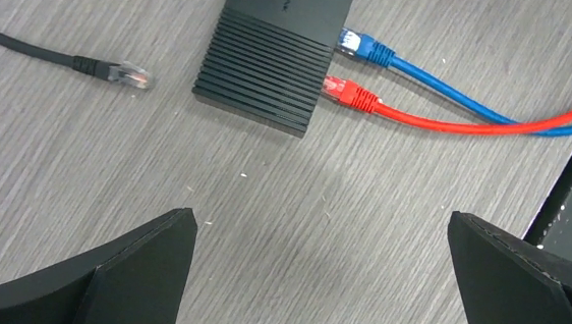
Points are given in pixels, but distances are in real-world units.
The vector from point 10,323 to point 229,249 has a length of 20.0cm.
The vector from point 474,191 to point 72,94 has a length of 24.9cm.
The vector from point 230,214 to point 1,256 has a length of 12.8cm.
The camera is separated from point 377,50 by 25.3cm.
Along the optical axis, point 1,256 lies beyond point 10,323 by 19.3cm.
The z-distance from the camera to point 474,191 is 27.0cm.
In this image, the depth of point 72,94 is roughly 26.4cm.
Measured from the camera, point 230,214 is 26.5cm away.
